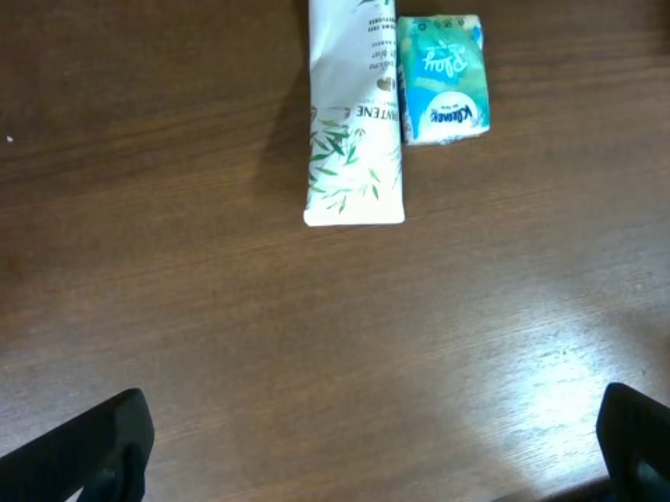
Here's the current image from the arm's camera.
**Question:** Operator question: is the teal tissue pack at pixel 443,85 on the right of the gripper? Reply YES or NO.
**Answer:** YES.

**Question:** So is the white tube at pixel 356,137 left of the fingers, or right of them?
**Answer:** Left for the white tube at pixel 356,137.

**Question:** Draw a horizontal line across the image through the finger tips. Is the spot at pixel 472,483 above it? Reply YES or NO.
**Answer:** NO.

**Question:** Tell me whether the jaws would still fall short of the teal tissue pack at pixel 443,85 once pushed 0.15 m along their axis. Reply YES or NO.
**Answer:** YES.

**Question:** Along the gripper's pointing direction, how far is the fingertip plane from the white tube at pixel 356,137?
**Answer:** That'd be 194 mm.

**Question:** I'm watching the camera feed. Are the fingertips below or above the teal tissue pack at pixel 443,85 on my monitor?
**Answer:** In the image, the fingertips are below the teal tissue pack at pixel 443,85.

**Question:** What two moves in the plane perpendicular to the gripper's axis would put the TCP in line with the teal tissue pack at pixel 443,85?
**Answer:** You'd move 40 mm to the right and 41 mm up.

